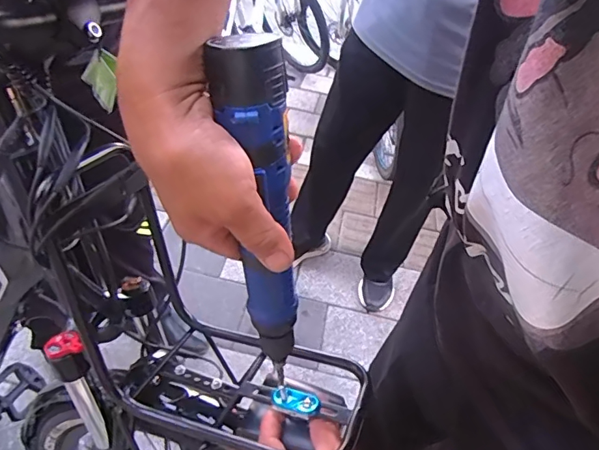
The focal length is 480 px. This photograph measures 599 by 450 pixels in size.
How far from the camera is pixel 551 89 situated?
20.3 centimetres

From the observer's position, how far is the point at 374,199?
6.269 ft

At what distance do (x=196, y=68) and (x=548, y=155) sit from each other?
0.668 feet

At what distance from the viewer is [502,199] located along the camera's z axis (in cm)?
24.5

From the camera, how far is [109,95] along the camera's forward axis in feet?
1.590

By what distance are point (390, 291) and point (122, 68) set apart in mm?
1352

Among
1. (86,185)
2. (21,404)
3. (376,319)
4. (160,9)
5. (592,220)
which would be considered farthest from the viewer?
(376,319)

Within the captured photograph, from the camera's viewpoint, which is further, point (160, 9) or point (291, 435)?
point (291, 435)

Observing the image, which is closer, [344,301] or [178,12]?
[178,12]

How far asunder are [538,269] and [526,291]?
18 mm

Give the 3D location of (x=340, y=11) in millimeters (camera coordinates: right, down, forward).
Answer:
(213, -1120, 2502)

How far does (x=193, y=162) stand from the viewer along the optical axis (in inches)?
10.87

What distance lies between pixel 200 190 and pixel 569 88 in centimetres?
19.4

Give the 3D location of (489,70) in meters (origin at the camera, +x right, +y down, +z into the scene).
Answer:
(0.110, -0.090, 0.279)

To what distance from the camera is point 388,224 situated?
137.8 centimetres

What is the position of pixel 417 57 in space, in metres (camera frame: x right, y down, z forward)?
(0.247, -0.349, 0.999)

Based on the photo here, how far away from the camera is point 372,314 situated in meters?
1.501

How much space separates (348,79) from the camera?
1.166 metres

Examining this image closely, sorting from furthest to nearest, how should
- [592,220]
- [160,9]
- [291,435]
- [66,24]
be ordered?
1. [291,435]
2. [66,24]
3. [160,9]
4. [592,220]

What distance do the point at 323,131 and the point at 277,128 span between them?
94.3 centimetres

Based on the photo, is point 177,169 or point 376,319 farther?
point 376,319

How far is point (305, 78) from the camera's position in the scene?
257.6cm

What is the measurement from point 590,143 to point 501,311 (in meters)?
0.195
